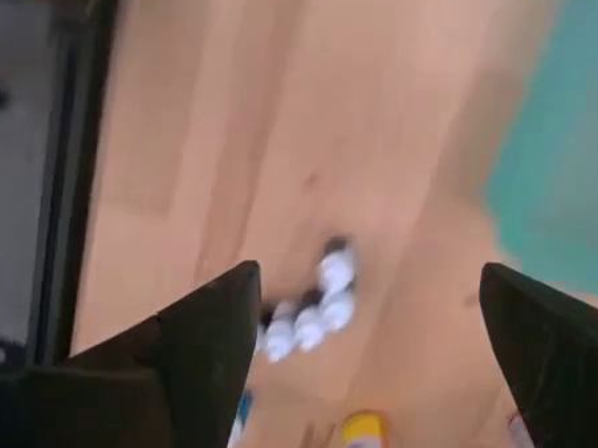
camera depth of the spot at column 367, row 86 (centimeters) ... 22.5
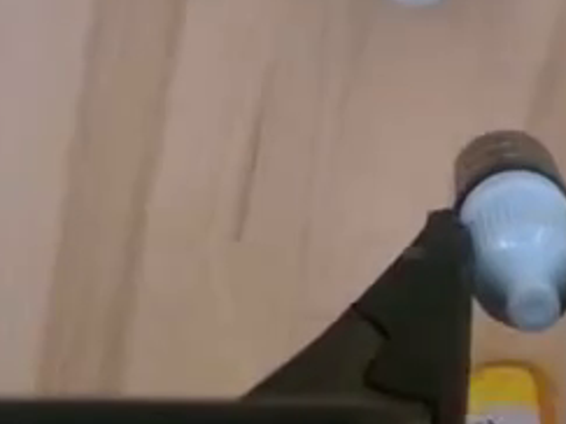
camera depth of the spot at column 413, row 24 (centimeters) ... 18.8
